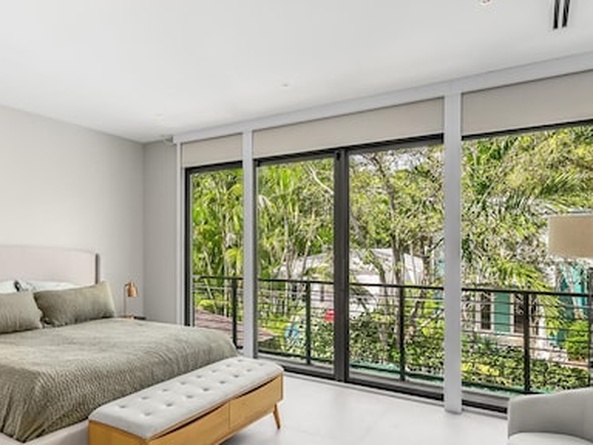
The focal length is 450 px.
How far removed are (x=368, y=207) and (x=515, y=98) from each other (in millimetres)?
1750

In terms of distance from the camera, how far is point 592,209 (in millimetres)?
4100

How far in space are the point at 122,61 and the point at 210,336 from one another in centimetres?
211

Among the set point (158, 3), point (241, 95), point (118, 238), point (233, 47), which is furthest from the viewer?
point (118, 238)

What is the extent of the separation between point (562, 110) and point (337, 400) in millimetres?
2754

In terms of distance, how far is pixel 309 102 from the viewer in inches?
166

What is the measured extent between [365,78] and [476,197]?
1903 mm

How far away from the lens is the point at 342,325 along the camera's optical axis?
4221mm

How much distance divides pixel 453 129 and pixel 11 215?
395 cm

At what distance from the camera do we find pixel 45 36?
2704 millimetres

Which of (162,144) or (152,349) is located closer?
(152,349)

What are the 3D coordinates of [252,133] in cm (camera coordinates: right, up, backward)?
(-48, 91, -470)

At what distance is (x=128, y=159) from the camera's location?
5275 mm

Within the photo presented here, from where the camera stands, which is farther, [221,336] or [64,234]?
[64,234]

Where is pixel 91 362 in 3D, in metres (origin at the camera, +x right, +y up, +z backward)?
(-1.19, -0.81, -2.40)

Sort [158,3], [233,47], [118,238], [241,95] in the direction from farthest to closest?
[118,238] > [241,95] > [233,47] > [158,3]

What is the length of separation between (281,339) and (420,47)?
3226 millimetres

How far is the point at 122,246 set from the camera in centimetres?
513

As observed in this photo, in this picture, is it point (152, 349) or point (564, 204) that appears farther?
point (564, 204)

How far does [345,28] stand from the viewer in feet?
9.39

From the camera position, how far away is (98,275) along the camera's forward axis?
469cm

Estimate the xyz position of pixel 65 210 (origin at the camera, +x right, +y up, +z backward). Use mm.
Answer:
(-2447, 122, -4450)

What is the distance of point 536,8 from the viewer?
9.06 feet
